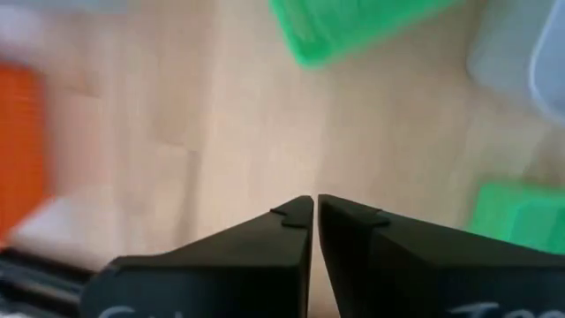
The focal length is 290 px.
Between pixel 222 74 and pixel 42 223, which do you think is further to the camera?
pixel 42 223

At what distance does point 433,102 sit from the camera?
19.1cm

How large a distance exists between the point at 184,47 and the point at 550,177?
27.0cm

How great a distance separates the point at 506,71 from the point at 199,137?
0.702 feet

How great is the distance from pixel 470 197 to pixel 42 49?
13.39 inches

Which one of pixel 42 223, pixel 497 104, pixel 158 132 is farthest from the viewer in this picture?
pixel 42 223

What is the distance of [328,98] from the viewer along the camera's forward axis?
0.655 feet

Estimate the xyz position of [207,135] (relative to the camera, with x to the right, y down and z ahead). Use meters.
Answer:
(-0.059, -0.020, 0.219)

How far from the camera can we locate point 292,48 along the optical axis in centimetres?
19.3

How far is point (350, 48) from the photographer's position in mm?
189

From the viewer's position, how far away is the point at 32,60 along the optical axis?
222 mm

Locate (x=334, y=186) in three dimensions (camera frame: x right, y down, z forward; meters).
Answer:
(0.037, 0.019, 0.218)

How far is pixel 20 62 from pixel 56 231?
15.1 cm

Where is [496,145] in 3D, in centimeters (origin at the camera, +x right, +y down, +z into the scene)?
(14.4, -1.1, 19.3)

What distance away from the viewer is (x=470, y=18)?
17.4 centimetres

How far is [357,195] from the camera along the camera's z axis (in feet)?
0.71

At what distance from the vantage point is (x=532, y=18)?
6.69 inches

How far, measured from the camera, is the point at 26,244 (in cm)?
27.7

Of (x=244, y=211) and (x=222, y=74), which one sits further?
(x=244, y=211)

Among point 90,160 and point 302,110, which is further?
point 90,160

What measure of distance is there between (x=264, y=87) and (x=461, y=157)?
0.482 ft

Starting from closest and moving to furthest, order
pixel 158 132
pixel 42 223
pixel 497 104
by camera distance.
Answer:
pixel 497 104
pixel 158 132
pixel 42 223

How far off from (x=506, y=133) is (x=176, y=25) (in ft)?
0.78
